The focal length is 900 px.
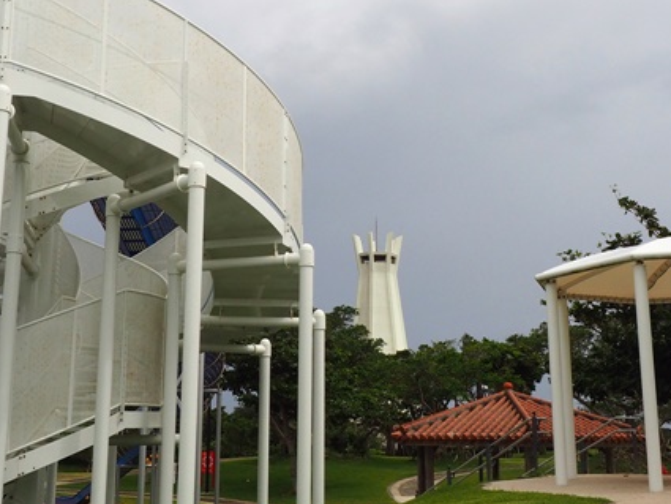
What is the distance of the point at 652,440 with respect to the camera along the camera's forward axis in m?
14.8

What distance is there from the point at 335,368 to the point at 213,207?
3099cm

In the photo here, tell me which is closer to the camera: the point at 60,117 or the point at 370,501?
the point at 60,117

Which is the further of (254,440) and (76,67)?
(254,440)

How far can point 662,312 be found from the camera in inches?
891

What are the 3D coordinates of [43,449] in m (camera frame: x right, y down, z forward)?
(-3.53, 2.38, 10.95)

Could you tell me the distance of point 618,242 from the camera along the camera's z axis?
26.2 metres

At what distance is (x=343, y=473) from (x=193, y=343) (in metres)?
35.3

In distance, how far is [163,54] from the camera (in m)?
11.3

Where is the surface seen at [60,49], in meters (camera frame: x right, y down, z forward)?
(-3.23, -2.38, 10.46)

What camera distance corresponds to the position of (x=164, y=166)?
11554 millimetres

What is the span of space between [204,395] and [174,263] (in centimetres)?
1458

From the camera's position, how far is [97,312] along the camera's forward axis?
39.1ft

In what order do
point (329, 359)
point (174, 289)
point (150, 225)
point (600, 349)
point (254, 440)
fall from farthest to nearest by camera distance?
point (254, 440) > point (329, 359) > point (600, 349) > point (150, 225) > point (174, 289)

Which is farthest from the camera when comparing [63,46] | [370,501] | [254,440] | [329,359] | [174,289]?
[254,440]

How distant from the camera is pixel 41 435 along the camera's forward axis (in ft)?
36.4

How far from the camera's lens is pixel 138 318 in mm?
12429

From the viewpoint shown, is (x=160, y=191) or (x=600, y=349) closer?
(x=160, y=191)

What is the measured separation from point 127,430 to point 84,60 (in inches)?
212

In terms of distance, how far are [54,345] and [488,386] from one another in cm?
4659

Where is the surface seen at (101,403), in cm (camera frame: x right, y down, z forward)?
(-290, 188, 1124)

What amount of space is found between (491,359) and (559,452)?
39.6m

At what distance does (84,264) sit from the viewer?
16.3 meters
